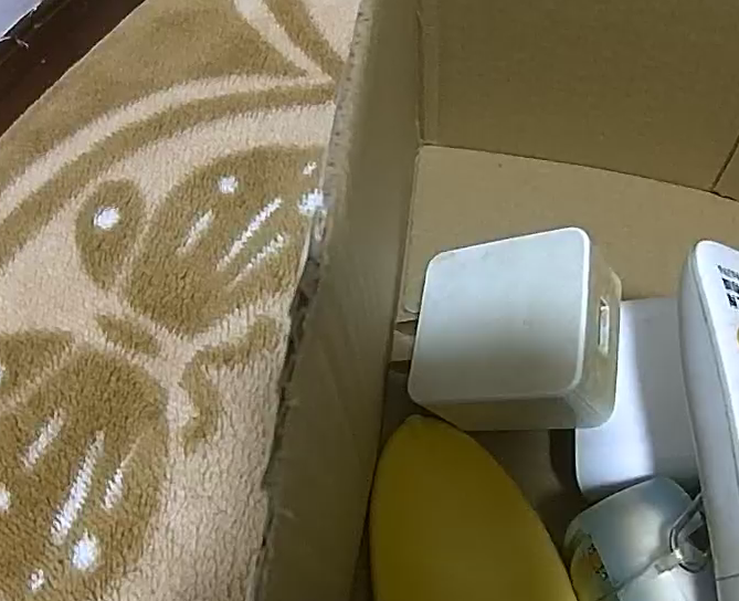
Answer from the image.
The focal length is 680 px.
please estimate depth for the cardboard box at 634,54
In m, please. about 0.184 metres
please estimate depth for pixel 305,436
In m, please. about 0.092 metres
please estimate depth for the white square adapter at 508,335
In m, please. about 0.164 metres
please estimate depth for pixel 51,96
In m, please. about 0.311 metres
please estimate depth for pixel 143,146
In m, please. about 0.277 metres
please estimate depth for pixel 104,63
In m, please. about 0.319 metres
